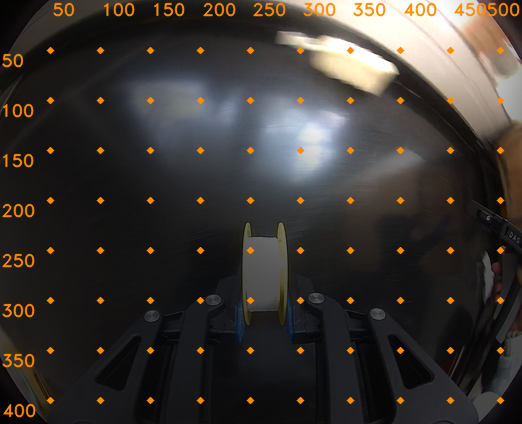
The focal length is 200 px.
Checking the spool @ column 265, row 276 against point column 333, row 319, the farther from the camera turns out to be the spool @ column 265, row 276.
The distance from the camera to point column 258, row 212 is 146 mm.
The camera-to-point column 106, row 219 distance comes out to 120 mm.
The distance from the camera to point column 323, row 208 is 158 mm.
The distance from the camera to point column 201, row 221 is 137 mm.
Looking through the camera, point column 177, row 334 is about 63 mm away.
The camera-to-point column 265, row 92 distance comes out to 166 mm.
